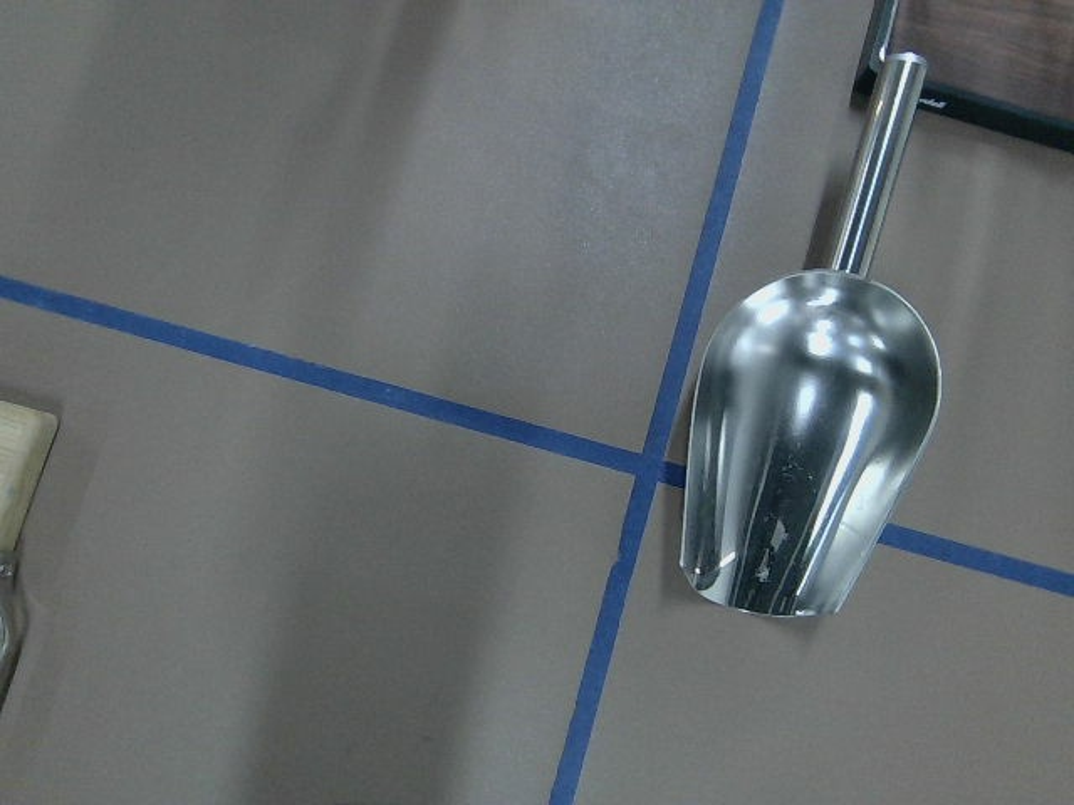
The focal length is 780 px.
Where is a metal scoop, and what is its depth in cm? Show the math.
Position in the image: (818, 384)
Edges: (753, 297), (939, 390)
Size in pixels = √((939 - 753)² + (390 - 297)²) = 208 px
True size ≈ 8.2 cm
Depth = focal length · true size / size in pixels = 780 · 8.2 / 208 = 30.7 cm
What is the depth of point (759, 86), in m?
0.372
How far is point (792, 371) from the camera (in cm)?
31.4
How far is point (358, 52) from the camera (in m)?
0.370
